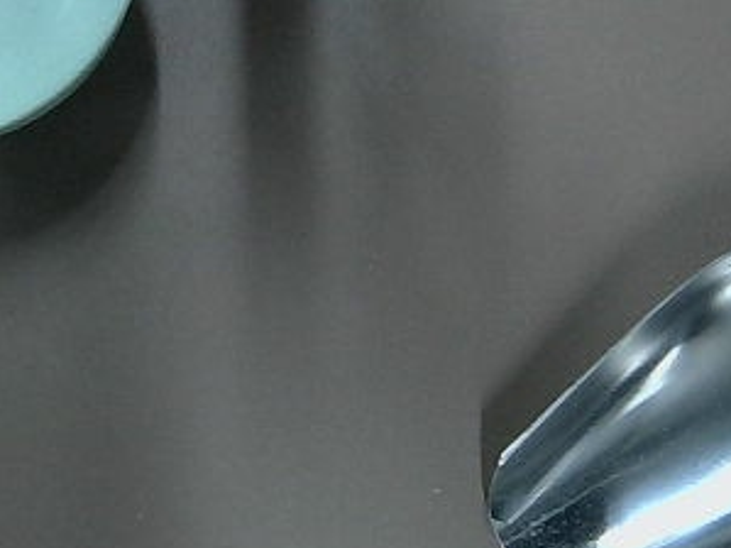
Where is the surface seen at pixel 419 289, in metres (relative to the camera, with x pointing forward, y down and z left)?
(0.381, 0.005, -0.018)

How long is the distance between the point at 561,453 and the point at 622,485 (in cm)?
2.1

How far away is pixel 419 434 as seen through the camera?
37.7 centimetres

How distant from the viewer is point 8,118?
31.9cm

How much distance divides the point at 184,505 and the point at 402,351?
8.9cm

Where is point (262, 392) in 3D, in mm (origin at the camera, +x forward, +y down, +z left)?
(374, 39, 34)

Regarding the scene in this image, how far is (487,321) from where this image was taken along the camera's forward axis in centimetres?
38.2

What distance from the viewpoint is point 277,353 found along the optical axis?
375 mm

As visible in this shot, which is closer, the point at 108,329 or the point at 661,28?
the point at 108,329

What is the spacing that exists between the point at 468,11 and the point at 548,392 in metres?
0.13

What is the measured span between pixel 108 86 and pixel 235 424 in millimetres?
122

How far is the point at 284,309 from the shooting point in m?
0.38

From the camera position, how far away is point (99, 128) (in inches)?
14.87

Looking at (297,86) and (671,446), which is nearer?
(671,446)

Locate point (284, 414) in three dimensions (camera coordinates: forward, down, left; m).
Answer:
(0.373, 0.047, 0.027)

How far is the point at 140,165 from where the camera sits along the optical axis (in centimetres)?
37.8

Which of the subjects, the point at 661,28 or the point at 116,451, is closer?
the point at 116,451

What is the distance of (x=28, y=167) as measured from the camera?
0.37 m

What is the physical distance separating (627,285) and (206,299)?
13.9 cm

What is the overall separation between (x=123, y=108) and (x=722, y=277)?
0.20 m

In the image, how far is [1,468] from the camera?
0.36m
